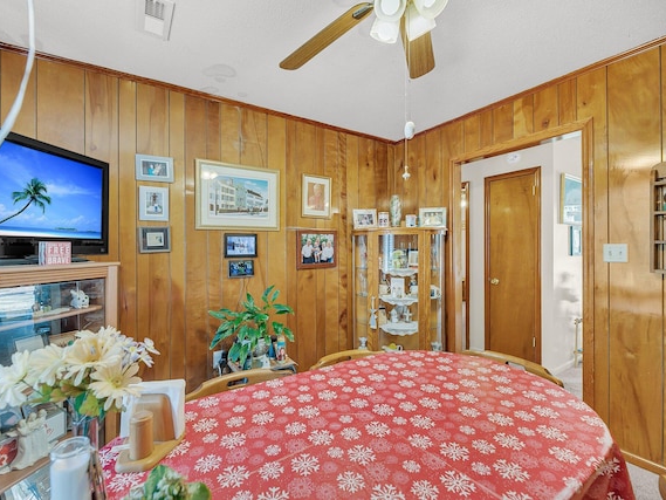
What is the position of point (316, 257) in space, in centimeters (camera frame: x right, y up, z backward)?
(-16, -7, -290)

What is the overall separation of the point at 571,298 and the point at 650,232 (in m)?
1.87

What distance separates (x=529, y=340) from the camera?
11.1 ft

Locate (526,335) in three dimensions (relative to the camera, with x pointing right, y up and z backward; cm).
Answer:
(204, -91, -340)

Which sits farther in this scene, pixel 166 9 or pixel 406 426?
pixel 166 9

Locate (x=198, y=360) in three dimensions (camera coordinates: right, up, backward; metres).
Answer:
(-1.00, -0.82, -2.28)

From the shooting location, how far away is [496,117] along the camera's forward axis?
258 centimetres

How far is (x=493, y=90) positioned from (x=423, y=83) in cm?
57

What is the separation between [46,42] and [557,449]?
9.54 ft

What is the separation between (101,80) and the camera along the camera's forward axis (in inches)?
76.5

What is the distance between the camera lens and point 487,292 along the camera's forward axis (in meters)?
3.73

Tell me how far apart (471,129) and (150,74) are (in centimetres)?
253

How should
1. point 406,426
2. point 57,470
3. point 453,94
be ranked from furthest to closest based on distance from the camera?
point 453,94 > point 406,426 > point 57,470

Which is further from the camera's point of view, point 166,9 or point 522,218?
point 522,218

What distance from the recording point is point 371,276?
293cm

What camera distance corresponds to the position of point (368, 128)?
9.92 feet

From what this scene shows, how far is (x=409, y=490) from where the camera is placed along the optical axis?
77cm

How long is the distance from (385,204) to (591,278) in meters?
1.87

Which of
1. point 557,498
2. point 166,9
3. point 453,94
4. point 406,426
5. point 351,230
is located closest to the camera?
point 557,498

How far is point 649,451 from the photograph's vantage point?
1.93m

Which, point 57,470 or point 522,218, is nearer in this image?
point 57,470

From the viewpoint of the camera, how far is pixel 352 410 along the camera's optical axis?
1131 mm

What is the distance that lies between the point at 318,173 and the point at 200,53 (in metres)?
1.37
